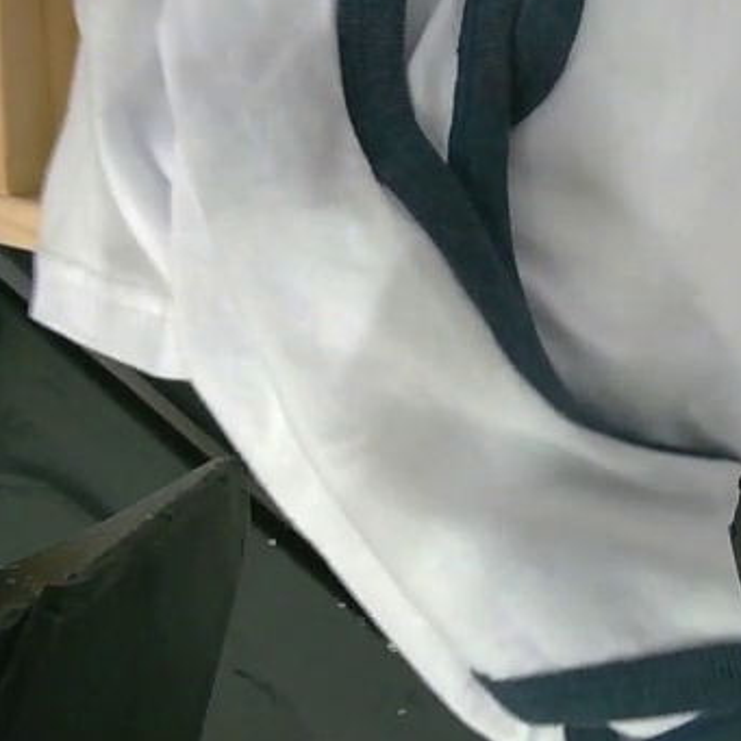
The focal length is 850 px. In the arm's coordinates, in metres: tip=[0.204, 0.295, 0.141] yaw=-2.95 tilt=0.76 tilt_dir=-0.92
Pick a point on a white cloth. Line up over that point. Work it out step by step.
White cloth: at (227, 246)
Spot straight below the gripper: (547, 436)
Offset right in the image ≈ -0.074 m
Offset up in the image ≈ 0.040 m
Image right, in the arm's axes = (cos(yaw), sin(yaw)) = (cos(-2.95), sin(-2.95)) = (-0.982, -0.190)
Image up, in the arm's axes = (-sin(yaw), cos(yaw)) = (0.190, -0.982)
Move = offset right × image right + offset up × image up = -0.074 × (-0.982, -0.190) + 0.040 × (0.190, -0.982) = (0.080, -0.025) m
Target = tip + move = (0.204, 0.295) + (0.080, -0.025) = (0.284, 0.270) m
Length of the move = √(0.080² + (-0.025)²) = 0.084 m
Lined up before the move (within 0.02 m)? 0.084 ≥ 0.02, so no
